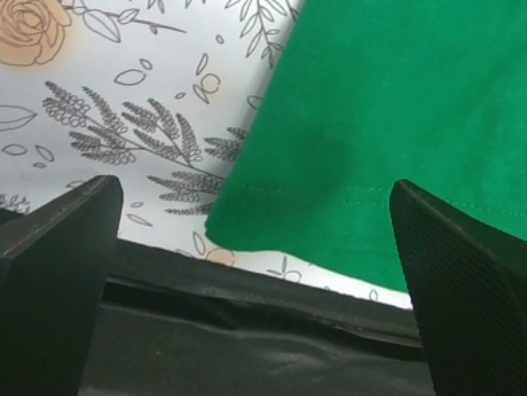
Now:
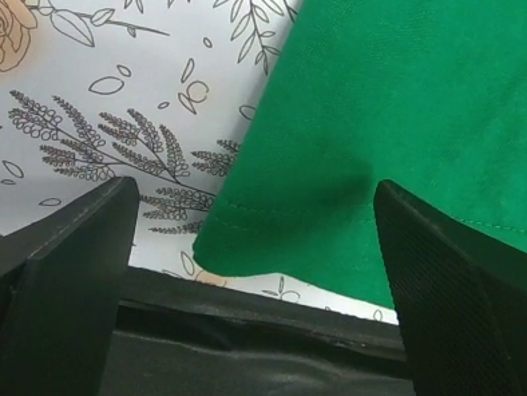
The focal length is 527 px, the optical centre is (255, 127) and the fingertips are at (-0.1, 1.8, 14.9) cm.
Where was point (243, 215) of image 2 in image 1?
[251, 194]
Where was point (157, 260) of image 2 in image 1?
[171, 239]
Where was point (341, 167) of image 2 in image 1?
[339, 152]
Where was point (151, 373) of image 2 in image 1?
[163, 351]
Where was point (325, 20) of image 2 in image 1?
[323, 19]
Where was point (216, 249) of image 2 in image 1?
[227, 226]
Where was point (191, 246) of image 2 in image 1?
[204, 225]
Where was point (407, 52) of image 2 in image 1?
[395, 48]
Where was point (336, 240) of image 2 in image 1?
[334, 219]
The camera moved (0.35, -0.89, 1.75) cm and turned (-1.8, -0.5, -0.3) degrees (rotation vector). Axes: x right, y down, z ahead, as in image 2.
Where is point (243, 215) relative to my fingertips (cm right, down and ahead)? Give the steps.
Match in image 1: (251, 194)
Lens distortion: small
Corrected for the turn = (251, 194) rotated by (1.8, 0.5, 0.3) degrees = (255, 177)
Shift in y = 177 - 215 = -38 px
Pixels from centre = 177 - 127 = 50 px
Depth = (focal length * move down - pixels from centre * move ahead) / shift = (527 * (-0.89) - 50 * 1.75) / (-38) = (-469.03 - 87.5) / (-38) = -556.53 / (-38) = 14.6 cm
Right of the camera = (x - centre x) * depth / focal length = (243 - 255) * 14.6 / 527 = -0.3 cm
Down from the camera = (y - centre y) * depth / focal length = (215 - 127) * 14.6 / 527 = 2.4 cm
Offset = (right, down, depth) - fingertips = (-0.3, 2.4, 14.6) - (-0.1, 1.8, 14.9) = (-0.2, 0.6, -0.3) cm
If I closed now, would that point be between the fingertips? yes
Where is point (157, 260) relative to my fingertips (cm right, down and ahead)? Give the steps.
Match in image 1: (171, 239)
Lens distortion: small
Corrected for the turn = (171, 239) rotated by (1.8, 0.5, 0.3) degrees = (176, 221)
Shift in y = 221 - 260 = -39 px
Pixels from centre = 221 - 127 = 94 px
Depth = (focal length * move down - pixels from centre * move ahead) / shift = (527 * (-0.89) - 94 * 1.75) / (-39) = (-469.03 - 164.5) / (-39) = -633.53 / (-39) = 16.2 cm
Right of the camera = (x - centre x) * depth / focal length = (157 - 255) * 16.2 / 527 = -3.0 cm
Down from the camera = (y - centre y) * depth / focal length = (260 - 127) * 16.2 / 527 = 4.1 cm
Offset = (right, down, depth) - fingertips = (-3.0, 4.1, 16.2) - (-0.1, 1.8, 14.9) = (-2.9, 2.3, 1.3) cm
If I closed now, would that point be between the fingertips? no
